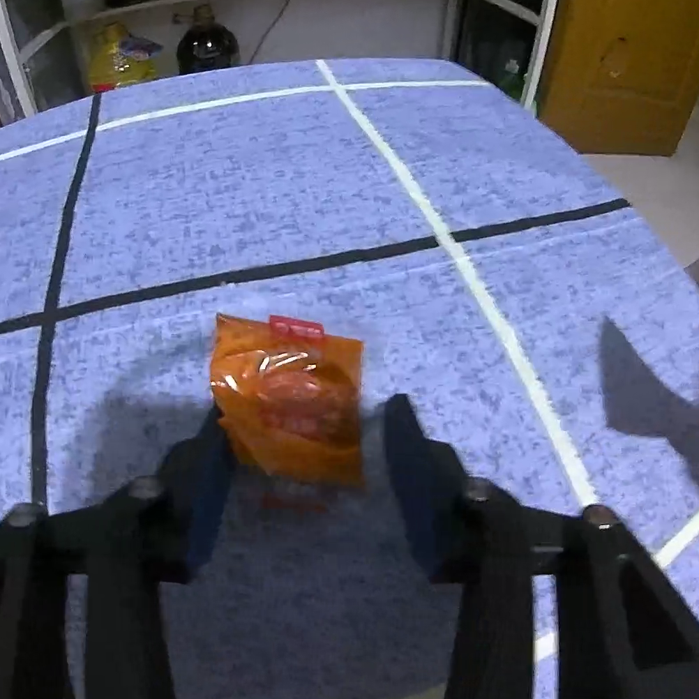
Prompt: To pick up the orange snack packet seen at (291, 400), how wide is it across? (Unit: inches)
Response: 1.6 in.

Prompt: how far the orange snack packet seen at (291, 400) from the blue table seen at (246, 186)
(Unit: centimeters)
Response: 11.3 cm.

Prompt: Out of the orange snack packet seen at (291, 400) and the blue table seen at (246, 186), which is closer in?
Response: The orange snack packet.

